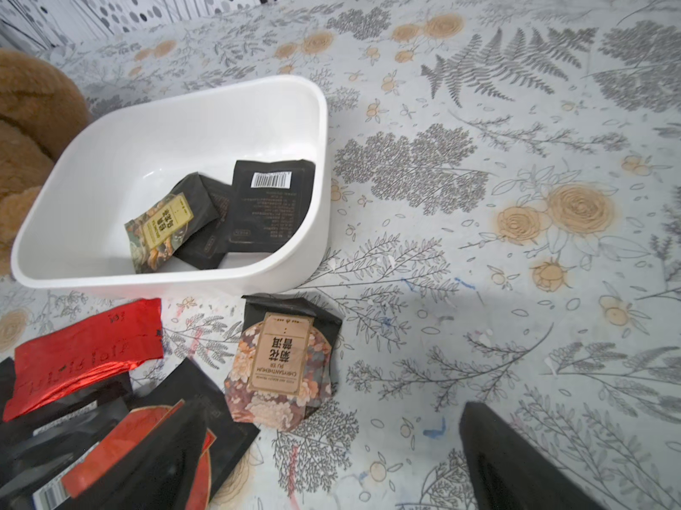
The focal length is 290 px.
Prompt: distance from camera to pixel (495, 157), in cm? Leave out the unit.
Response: 23.4

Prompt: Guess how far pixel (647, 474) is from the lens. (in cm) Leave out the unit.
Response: 14.4

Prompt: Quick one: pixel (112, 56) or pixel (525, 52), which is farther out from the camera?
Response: pixel (112, 56)

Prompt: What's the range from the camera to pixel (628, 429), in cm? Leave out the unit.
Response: 15.2

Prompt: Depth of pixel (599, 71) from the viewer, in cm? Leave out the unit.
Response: 24.9

